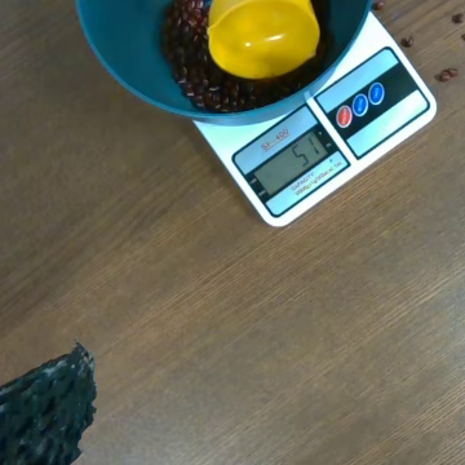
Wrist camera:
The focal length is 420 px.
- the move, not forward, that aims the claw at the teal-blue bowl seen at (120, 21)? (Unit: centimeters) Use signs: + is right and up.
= [-10.8, 7.7]
